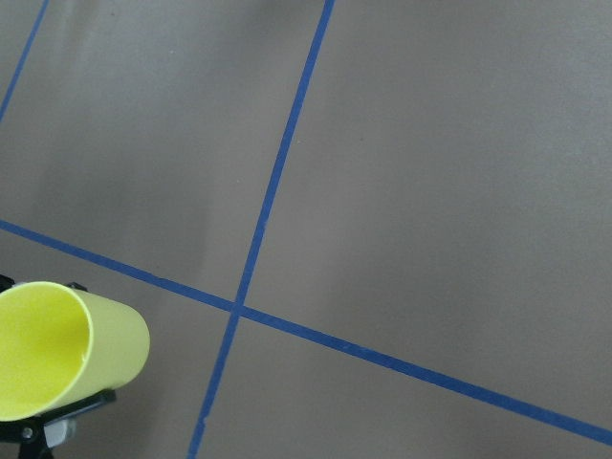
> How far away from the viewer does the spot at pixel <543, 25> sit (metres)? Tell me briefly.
Looking through the camera, the spot at pixel <543, 25> is about 0.39 metres away.
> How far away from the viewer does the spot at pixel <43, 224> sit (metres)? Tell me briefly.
Looking through the camera, the spot at pixel <43, 224> is about 0.51 metres away.
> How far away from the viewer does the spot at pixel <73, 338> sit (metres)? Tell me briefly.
Looking through the camera, the spot at pixel <73, 338> is about 0.30 metres away.
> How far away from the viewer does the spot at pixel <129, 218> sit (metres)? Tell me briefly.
Looking through the camera, the spot at pixel <129, 218> is about 0.47 metres away.
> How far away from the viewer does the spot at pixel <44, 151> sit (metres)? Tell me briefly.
Looking through the camera, the spot at pixel <44, 151> is about 0.53 metres away.
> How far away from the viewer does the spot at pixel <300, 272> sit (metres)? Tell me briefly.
Looking through the camera, the spot at pixel <300, 272> is about 0.41 metres away.
